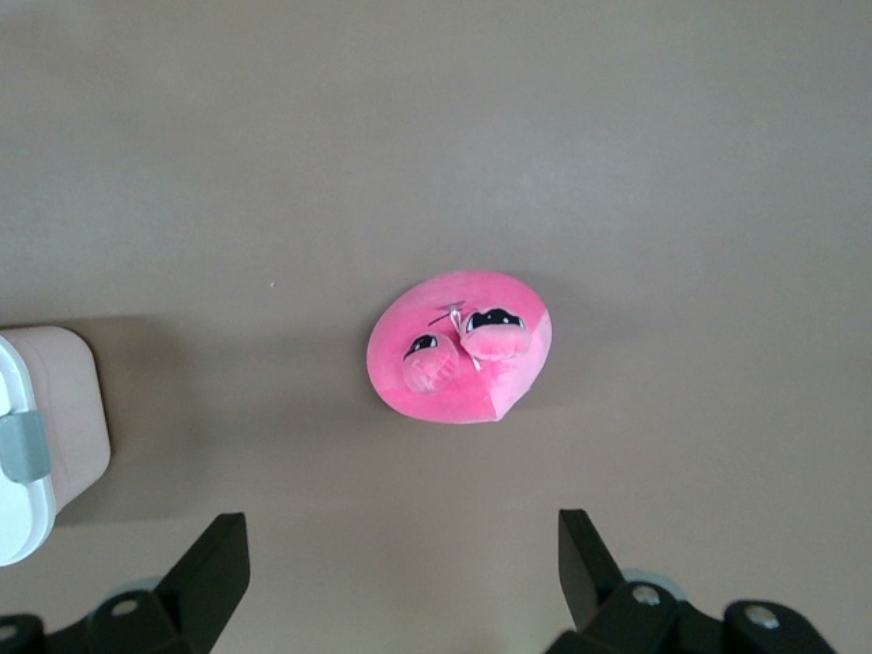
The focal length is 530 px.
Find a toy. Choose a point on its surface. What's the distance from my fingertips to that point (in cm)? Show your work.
Where the fingertips would meet: pixel (404, 521), depth ≈ 16.4 cm
Toy: pixel (462, 348), depth ≈ 44.7 cm
Forward = object depth − fingertip depth = 44.7 − 16.4 = 28.3 cm
Right of the fingertips ≈ 3.0 cm
Down from the fingertips ≈ -4.4 cm
Total distance = √(forward² + right² + down²) = √(28.3² + 3.0² + (-4.4)²) = 28.8 cm
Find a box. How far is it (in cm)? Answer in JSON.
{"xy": [48, 435], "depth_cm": 50.8}
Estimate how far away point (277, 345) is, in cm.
61.0
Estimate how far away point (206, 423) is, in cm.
62.8
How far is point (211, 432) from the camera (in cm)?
63.0
